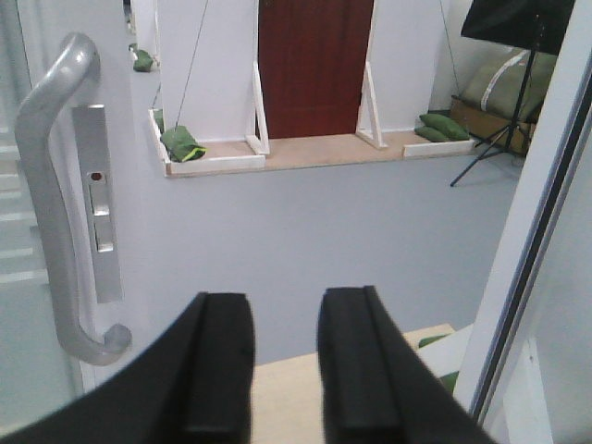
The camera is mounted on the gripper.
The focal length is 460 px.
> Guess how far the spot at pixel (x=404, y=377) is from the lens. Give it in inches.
3.2 in
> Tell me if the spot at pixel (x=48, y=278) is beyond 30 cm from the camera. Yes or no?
Yes
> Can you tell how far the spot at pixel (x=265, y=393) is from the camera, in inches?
53.5 in
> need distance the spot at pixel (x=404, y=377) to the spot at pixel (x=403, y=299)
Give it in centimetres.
183.7 cm
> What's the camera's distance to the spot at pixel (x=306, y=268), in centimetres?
195.9 cm
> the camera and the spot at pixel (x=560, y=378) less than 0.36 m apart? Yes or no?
No
